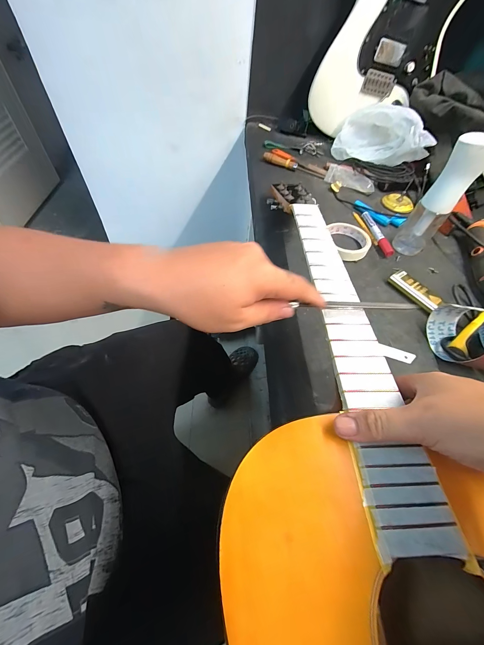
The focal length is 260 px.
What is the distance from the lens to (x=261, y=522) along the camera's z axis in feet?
0.595

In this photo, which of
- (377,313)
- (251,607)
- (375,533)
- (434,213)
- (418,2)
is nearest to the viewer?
(251,607)

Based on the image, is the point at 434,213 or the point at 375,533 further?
the point at 434,213

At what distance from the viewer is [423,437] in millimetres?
179

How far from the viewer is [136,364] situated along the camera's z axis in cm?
54.4

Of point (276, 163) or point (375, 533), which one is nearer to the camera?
point (375, 533)

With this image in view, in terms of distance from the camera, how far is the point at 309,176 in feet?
2.148

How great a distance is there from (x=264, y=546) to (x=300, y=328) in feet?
0.884

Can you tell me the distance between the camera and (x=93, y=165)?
1.637m

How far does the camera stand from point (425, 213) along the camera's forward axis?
46.0 centimetres

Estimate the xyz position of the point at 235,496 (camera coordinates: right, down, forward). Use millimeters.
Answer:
(-5, 130, 189)

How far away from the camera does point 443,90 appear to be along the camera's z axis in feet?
1.957

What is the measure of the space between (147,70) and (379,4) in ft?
3.300

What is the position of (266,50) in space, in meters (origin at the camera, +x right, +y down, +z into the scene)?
(0.071, -0.788, 0.739)

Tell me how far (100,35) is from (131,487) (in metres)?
1.549

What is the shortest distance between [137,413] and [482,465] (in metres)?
0.523

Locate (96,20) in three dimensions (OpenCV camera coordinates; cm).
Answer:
(-53.3, -110.2, 93.2)

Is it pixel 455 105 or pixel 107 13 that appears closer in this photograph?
pixel 455 105

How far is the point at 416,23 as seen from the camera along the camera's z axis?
0.589 meters

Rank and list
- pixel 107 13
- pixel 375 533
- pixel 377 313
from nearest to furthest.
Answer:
pixel 375 533, pixel 377 313, pixel 107 13

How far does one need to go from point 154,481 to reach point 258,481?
367 millimetres

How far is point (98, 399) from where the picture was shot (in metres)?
0.504

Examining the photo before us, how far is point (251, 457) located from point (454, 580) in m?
0.226
